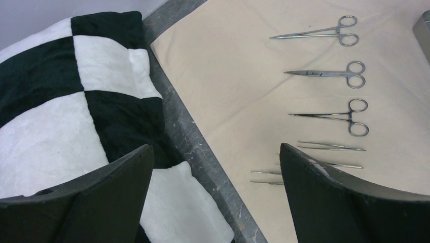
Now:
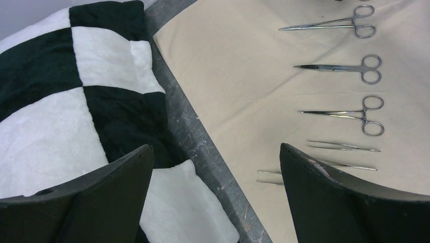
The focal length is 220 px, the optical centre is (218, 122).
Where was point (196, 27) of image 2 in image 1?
[192, 36]
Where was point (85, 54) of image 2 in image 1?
[86, 61]
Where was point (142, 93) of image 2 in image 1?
[140, 98]
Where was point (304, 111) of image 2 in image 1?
[294, 114]
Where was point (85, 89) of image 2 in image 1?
[87, 94]
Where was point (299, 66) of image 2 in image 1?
[289, 72]
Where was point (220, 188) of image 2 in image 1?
[216, 189]
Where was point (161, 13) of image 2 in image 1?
[158, 23]
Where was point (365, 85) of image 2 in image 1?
[350, 89]
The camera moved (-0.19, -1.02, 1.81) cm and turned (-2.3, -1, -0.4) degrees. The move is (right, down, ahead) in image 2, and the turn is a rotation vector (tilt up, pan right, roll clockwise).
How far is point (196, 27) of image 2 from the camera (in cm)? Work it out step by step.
In image 1: (192, 36)
Lens distortion: small
Without the rotation = (192, 36) rotated by (2.3, 1, 0.4) degrees = (196, 26)
Disparity in y = 26 - 27 = -1 px, too small to triangulate
Estimated depth ≈ 49.1 cm
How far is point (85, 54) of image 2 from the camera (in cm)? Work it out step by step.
In image 1: (86, 61)
Lens distortion: small
Without the rotation = (86, 61) rotated by (2.3, 1, 0.4) degrees = (90, 51)
Disparity in x = 90 - 85 = 5 px, too small to triangulate
Estimated depth ≈ 35.1 cm
